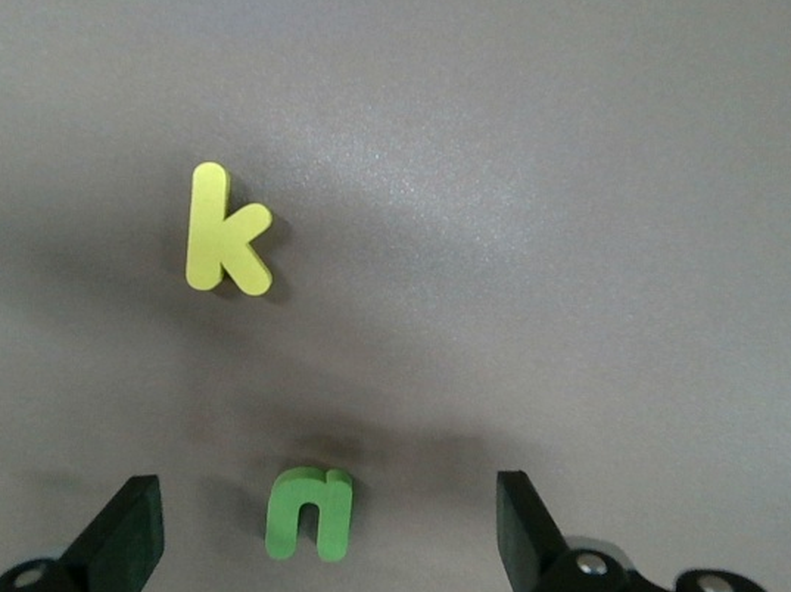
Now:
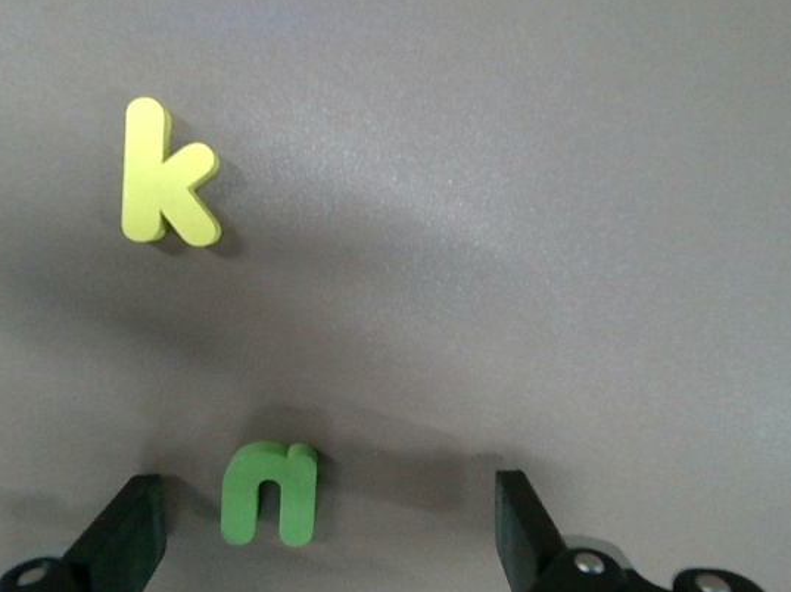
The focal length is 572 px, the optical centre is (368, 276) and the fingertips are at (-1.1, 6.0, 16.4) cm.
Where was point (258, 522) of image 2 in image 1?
[298, 539]
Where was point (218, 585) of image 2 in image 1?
out of view
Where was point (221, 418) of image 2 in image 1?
[267, 443]
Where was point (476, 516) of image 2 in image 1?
[478, 518]
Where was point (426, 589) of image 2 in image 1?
out of view
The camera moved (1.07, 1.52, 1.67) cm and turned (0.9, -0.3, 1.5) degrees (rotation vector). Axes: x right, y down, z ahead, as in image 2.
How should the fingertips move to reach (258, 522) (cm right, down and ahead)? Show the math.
Same point in image 1: (298, 539)
Lens distortion: small
Corrected for the turn = (298, 539) rotated by (-0.9, 0.3, -1.5) degrees = (308, 552)
Parallax in x = 308 - 258 = 50 px
Pixels from centre = 308 - 368 = -60 px
Depth = (focal length * move right - pixels from centre * move ahead) / parallax = (572 * 1.07 - (-60) * 1.67) / 50 = (612.04 - (-100.2)) / 50 = 712.24 / 50 = 14.2 cm
Right of the camera = (x - centre x) * depth / focal length = (258 - 368) * 14.2 / 572 = -2.7 cm
Down from the camera = (y - centre y) * depth / focal length = (522 - 276) * 14.2 / 572 = 6.1 cm
From the fingertips = (right, down, depth) - fingertips = (-2.7, 6.1, 14.2) - (-1.1, 6.0, 16.4) = (-1.6, 0.1, -2.2) cm
Between the fingers? yes
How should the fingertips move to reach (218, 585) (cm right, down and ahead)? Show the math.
Same point in image 1: out of view, so can't triangulate
Depth ~ 14.8 cm
Right of the camera = (x - centre x) * depth / focal length = (218 - 368) * 14.8 / 572 = -3.9 cm
Down from the camera = (y - centre y) * depth / focal length = (585 - 276) * 14.8 / 572 = 8.0 cm
From the fingertips = (right, down, depth) - fingertips = (-3.9, 8.0, 14.8) - (-1.1, 6.0, 16.4) = (-2.8, 2.0, -1.6) cm
Between the fingers? no
